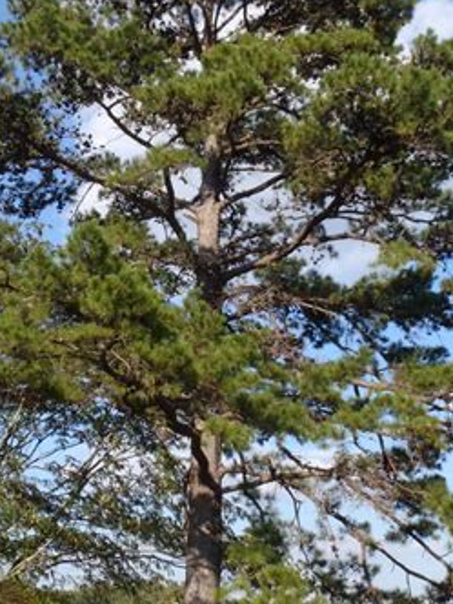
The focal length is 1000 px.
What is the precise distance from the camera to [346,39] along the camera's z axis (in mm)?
13015

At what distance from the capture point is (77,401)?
39.7 feet

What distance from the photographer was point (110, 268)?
11186mm

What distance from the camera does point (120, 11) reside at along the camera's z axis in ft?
48.5

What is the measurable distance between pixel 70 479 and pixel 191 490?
13.8 feet

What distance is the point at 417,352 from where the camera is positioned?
14.2 metres

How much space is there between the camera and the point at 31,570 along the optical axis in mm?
16483

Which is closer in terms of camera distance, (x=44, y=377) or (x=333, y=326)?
(x=44, y=377)

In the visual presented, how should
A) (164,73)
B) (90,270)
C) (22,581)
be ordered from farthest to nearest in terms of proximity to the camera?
(22,581), (164,73), (90,270)

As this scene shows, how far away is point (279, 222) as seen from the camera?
600 inches

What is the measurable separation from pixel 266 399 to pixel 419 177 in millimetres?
3879

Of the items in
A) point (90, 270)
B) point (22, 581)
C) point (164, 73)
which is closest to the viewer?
point (90, 270)

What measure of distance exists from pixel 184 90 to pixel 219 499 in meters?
5.62

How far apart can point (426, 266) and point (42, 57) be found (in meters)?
6.10

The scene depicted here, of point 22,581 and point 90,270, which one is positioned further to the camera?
point 22,581

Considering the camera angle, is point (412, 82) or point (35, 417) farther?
point (35, 417)

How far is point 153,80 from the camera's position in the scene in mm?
13125

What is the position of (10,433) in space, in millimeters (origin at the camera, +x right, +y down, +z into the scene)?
(-3781, 2301, 17339)

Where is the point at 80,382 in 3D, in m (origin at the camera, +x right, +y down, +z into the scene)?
(-1.84, 1.02, 12.55)

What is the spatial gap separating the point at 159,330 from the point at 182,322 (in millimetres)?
434

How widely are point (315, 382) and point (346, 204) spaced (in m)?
3.17

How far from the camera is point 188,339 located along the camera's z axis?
11.4m

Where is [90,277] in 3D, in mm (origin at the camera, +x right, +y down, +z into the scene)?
(-1515, -274, 11022)
